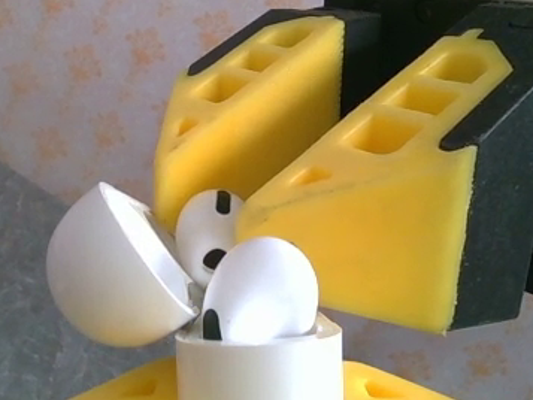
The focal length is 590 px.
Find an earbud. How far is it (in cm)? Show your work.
Pixel: (260, 299)
Endpoints: (206, 291), (317, 291)
Apparent span = 317 − 206 = 111 px
Actual span ≈ 1.4 cm
Distance = focal length × actual span / apparent span = 590 × 1.4 / 111 = 7.4 cm
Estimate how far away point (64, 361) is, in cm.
52.1
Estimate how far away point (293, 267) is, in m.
0.075
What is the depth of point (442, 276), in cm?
9.6
